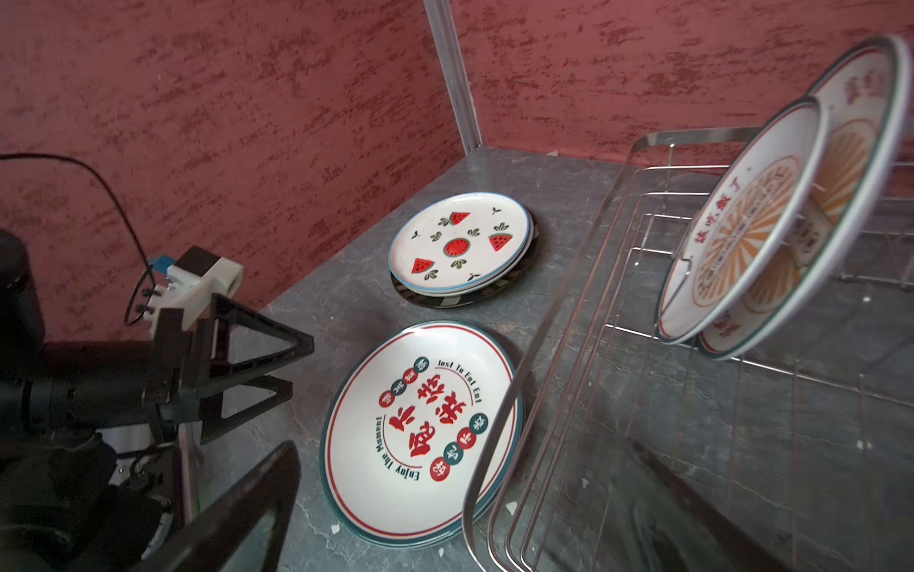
The lateral offset of the dark-rimmed plate at pixel (446, 301) from the gripper fingertips is 0.2 centimetres to the left.
The side of the gripper that the watermelon plate at pixel (460, 242) is on is the right.
The approach-axis offset between the TCP and the dark-rimmed plate at pixel (446, 301) is 28.4 centimetres.
